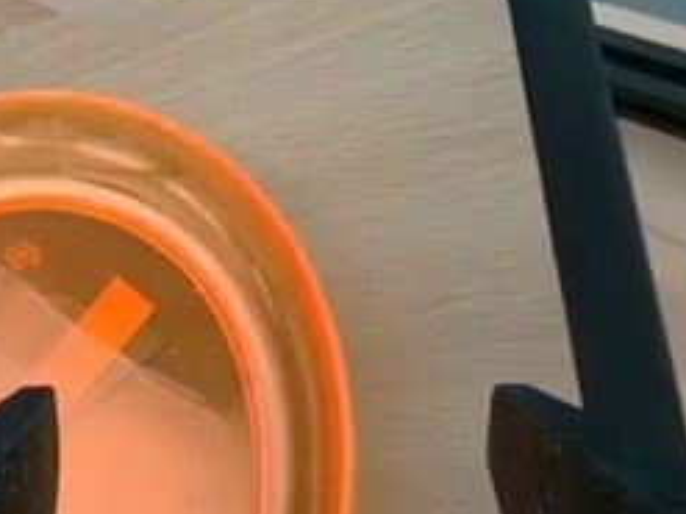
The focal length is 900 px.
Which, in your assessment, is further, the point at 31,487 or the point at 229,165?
the point at 229,165

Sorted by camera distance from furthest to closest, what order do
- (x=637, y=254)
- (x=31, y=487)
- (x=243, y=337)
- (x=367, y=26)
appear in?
(x=367, y=26)
(x=243, y=337)
(x=637, y=254)
(x=31, y=487)

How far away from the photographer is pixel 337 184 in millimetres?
179

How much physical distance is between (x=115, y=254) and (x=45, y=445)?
0.305 feet

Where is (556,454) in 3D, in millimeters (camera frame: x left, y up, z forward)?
(-21, -20, 93)

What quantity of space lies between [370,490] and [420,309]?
0.108 ft

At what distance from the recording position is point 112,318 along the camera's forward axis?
178mm

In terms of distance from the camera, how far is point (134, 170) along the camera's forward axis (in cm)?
18.3

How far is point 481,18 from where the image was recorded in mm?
185

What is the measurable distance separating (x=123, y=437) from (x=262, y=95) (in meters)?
0.08

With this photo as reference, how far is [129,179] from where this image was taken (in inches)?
7.22

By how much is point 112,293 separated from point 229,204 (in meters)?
0.03

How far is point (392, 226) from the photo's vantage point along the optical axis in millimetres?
172

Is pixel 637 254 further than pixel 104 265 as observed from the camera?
No

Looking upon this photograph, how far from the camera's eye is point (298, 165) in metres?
0.18

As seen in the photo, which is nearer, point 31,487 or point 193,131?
point 31,487

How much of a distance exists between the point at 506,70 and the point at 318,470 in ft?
0.27

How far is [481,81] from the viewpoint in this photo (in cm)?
17.9

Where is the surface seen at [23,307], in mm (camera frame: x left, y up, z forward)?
(68, -11, 184)

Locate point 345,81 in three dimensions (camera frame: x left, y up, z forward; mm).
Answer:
(0, 36, 188)

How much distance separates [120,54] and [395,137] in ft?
0.23

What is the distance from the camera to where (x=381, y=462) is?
0.507 ft

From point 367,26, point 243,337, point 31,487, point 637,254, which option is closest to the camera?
point 31,487
